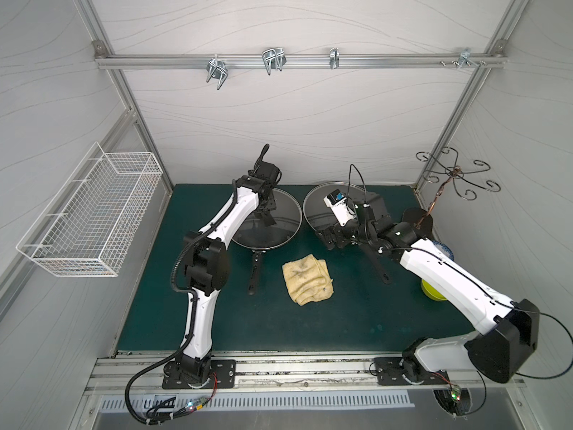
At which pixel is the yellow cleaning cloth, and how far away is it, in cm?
(308, 279), 92.4 cm
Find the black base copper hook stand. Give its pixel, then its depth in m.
(450, 170), 0.844 m
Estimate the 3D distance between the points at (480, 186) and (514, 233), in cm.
16.4
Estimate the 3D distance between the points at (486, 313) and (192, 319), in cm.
58.1
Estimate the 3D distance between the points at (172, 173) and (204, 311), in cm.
80.3
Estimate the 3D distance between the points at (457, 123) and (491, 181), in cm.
31.8
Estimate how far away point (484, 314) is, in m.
0.426
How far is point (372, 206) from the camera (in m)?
0.572
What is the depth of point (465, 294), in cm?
44.8
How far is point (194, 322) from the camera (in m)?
0.609
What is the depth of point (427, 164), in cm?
115.9
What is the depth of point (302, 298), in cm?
87.1
